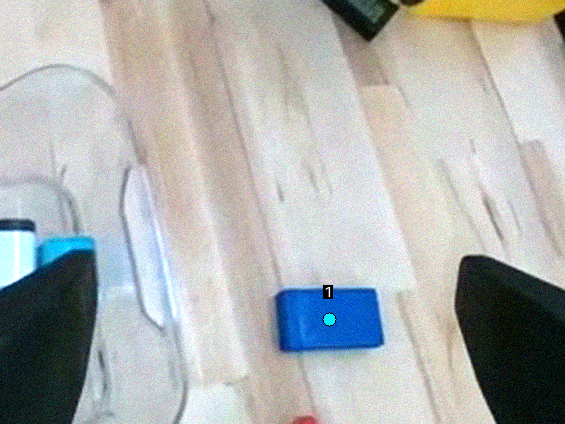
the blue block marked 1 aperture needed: 36 mm
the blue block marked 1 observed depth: 384 mm
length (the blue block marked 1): 65 mm
